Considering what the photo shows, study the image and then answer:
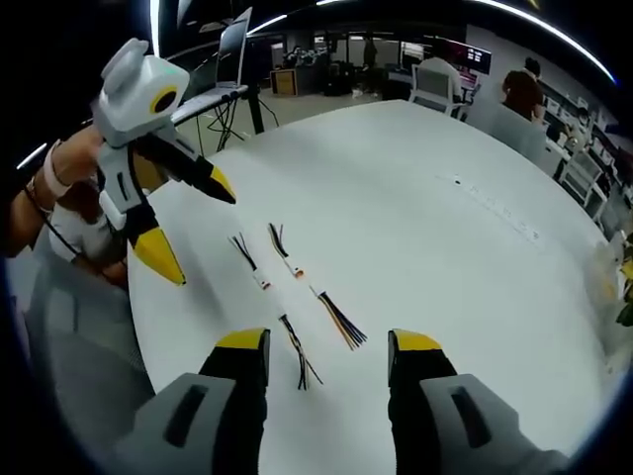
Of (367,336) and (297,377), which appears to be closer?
(297,377)

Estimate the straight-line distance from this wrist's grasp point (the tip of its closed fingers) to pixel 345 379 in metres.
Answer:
0.08

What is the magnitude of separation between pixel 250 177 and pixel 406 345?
38.4cm

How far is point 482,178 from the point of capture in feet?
1.19

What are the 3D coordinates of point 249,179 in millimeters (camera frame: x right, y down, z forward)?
(-142, -117, 370)

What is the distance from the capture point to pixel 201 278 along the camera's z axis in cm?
23.4

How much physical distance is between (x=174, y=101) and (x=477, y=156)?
66.3cm

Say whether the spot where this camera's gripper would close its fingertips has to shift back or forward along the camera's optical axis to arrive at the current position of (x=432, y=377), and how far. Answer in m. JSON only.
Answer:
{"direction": "back", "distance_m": 0.069}

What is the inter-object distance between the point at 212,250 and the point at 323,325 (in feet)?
0.60

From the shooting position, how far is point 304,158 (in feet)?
1.34

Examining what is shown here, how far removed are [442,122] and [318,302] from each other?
0.81 m

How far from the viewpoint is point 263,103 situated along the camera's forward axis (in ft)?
10.87

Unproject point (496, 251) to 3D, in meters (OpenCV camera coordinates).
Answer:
(0.262, 0.017, 0.237)

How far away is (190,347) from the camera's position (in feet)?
0.57

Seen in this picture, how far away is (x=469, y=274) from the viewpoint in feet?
0.72

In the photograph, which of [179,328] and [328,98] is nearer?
[179,328]

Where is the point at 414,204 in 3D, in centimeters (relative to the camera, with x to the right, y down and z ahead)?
(14.4, -5.8, 30.5)

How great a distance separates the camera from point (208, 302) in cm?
21.3

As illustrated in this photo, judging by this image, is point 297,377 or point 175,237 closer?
point 297,377

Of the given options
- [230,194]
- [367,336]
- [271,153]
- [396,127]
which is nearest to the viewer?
[367,336]

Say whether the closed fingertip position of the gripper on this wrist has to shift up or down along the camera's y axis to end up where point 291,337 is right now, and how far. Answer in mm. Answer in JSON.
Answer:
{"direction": "down", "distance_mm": 41}

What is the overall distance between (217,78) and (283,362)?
0.86 meters

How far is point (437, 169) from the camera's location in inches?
14.83

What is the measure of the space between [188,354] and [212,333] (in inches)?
1.65

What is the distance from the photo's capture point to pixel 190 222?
0.30 meters

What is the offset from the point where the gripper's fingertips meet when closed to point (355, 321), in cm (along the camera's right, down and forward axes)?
(2.0, 2.5, 6.9)

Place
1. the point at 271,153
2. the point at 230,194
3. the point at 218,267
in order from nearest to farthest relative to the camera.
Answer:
the point at 230,194, the point at 218,267, the point at 271,153
